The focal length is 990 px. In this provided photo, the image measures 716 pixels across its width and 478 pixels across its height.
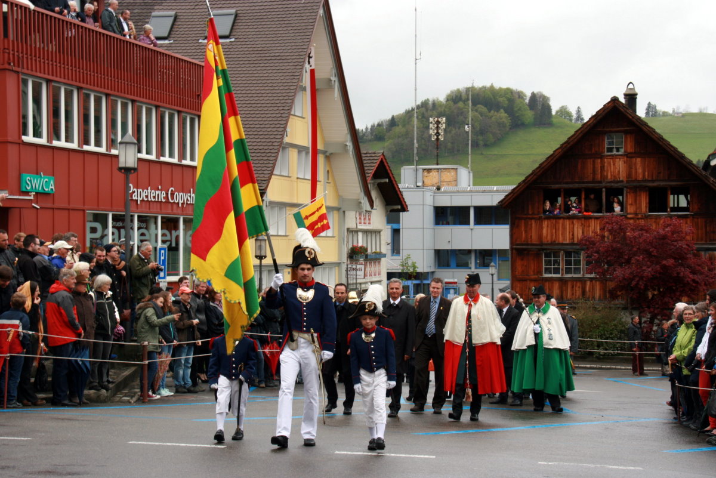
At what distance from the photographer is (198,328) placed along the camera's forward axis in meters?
17.9

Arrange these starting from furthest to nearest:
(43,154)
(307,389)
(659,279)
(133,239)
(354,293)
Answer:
(659,279), (133,239), (43,154), (354,293), (307,389)

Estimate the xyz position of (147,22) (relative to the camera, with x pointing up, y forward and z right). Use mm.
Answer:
(9477, 43375, -9228)

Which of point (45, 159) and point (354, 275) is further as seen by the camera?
point (354, 275)

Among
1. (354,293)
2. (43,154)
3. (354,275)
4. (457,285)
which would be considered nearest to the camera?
(354,293)

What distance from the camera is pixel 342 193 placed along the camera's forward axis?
46.6 m

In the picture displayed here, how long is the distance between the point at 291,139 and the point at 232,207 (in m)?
29.0

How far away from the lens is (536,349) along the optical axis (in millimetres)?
16281

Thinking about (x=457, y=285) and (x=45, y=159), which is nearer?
(x=45, y=159)

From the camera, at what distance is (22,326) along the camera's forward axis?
14.0 m

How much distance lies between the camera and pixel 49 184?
23234 millimetres

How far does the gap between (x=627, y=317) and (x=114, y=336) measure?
96.5 feet

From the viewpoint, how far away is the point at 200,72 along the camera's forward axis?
101ft

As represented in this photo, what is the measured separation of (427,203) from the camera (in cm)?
7288

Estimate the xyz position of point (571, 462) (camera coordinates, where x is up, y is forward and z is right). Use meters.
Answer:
(-2.39, 10.59, 2.29)

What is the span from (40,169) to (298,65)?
57.9 feet

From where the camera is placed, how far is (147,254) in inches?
706

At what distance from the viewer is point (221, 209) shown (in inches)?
453

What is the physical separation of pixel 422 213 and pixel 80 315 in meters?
58.3

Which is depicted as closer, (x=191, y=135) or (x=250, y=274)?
(x=250, y=274)

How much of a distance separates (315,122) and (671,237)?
15.4 meters

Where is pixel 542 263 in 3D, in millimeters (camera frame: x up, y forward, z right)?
(-1166, 47125, 8803)

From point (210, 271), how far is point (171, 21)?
108 feet
